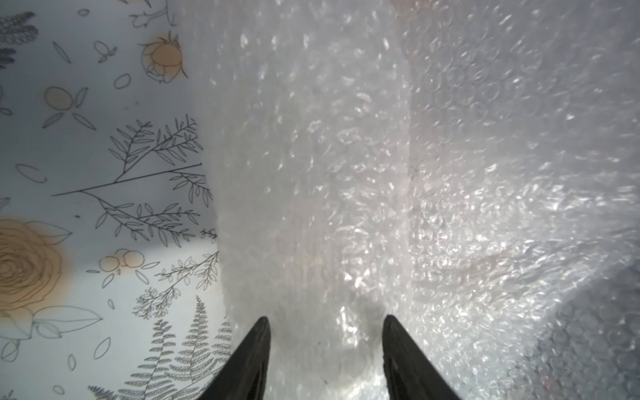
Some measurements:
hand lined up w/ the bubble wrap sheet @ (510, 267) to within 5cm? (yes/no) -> no
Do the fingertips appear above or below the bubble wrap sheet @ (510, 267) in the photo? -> below
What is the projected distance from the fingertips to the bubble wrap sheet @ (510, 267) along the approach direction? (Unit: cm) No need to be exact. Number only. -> 3
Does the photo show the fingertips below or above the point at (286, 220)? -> below
